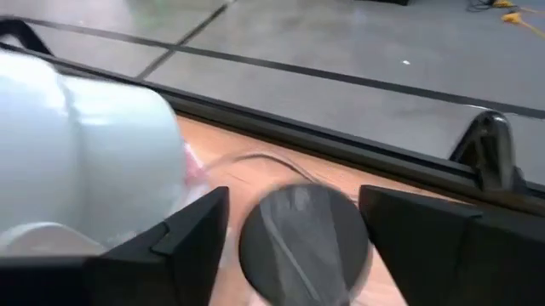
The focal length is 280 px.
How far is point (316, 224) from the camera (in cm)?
9.6
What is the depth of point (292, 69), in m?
1.818
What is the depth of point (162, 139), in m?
0.147
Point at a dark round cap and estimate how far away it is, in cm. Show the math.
Location: (304, 242)
Endpoints: (239, 244), (370, 244)
Size in the image = 370 - 239 = 131 px
Actual size ≈ 4.4 cm
Depth = focal length × actual size / size in the image = 280 × 4.4 / 131 = 9.4 cm
